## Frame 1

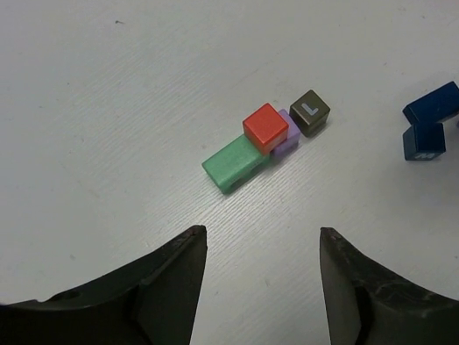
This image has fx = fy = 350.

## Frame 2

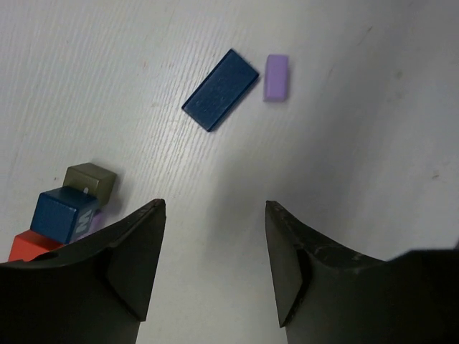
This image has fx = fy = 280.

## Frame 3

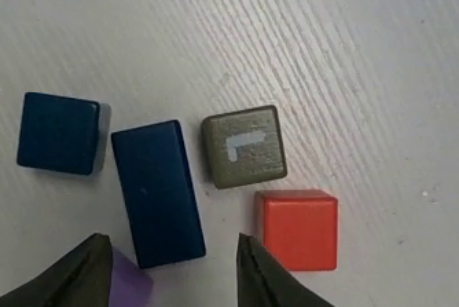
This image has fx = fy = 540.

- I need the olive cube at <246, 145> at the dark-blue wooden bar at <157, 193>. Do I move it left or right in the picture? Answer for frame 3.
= left
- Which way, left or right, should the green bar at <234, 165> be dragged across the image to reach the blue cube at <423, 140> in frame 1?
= right
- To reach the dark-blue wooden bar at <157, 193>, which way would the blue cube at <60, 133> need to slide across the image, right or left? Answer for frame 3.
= right
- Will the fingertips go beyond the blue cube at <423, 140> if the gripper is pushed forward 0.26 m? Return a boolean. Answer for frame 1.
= True
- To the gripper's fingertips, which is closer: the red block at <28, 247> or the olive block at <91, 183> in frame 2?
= olive block
